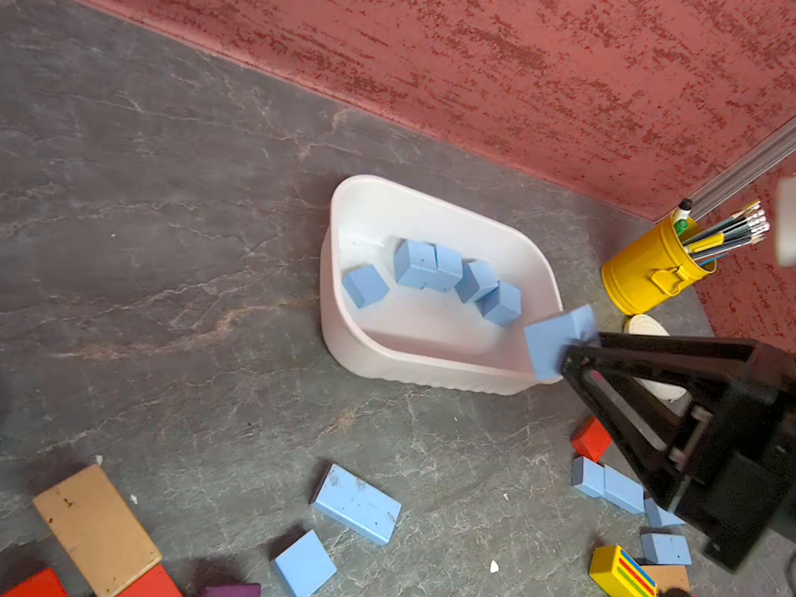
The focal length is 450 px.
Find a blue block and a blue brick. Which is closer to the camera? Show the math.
Blue block: at (350, 501), depth ≈ 31.6 cm
Blue brick: at (478, 282), depth ≈ 45.5 cm
Depths: 31.6 < 45.5
Closer: blue block
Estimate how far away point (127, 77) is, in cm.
37.0
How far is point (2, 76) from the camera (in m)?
0.317
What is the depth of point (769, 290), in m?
0.768
